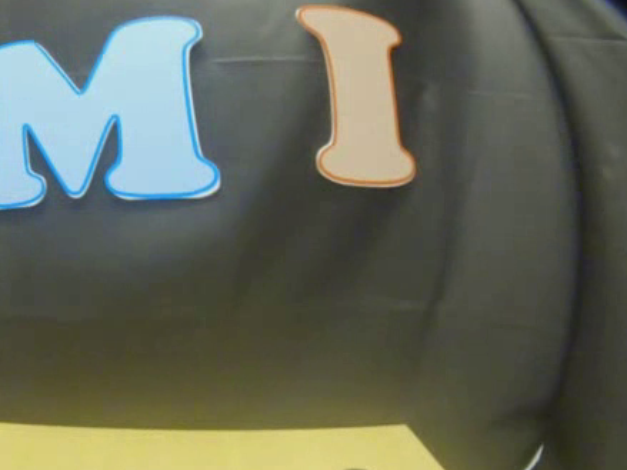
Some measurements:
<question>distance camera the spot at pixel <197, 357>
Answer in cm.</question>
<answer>59.5</answer>
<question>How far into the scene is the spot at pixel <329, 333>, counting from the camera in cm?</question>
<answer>63.0</answer>
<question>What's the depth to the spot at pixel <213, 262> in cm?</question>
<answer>58.6</answer>
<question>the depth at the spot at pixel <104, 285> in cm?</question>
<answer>56.2</answer>
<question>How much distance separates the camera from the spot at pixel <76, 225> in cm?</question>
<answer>55.2</answer>
